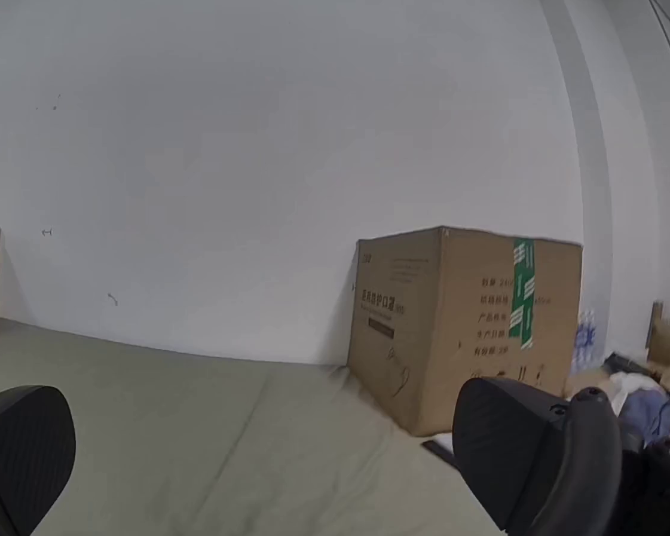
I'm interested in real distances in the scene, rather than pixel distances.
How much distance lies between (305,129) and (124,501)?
1310 millimetres

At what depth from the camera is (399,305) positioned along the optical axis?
939 mm

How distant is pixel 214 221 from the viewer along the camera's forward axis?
120.3 cm

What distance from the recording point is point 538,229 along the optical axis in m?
1.615

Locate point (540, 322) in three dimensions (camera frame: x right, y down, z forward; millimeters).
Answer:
(567, 160, 837)

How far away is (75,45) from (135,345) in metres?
1.385

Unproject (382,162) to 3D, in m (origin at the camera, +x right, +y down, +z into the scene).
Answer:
(0.210, -0.432, 1.374)

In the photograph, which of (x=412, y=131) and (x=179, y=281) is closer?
(x=179, y=281)

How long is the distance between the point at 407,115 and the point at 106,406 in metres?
1.522

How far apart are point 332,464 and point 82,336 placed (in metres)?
1.079

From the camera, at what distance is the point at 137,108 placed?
1097 mm

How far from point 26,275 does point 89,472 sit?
1.100 metres

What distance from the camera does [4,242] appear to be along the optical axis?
947 mm

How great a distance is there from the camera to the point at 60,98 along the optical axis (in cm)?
98.9

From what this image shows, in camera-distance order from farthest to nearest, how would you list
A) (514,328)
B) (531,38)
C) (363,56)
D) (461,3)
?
(531,38) → (461,3) → (363,56) → (514,328)

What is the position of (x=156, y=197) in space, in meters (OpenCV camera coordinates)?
(-0.669, -0.260, 1.138)

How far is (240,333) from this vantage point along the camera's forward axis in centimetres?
124.1

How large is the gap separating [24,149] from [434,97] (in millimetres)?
1886

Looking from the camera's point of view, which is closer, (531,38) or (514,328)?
(514,328)

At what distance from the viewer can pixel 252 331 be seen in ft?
4.111

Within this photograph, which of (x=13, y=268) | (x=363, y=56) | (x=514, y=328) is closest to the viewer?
(x=514, y=328)

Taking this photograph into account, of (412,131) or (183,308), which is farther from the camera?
(412,131)

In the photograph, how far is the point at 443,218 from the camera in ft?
4.770
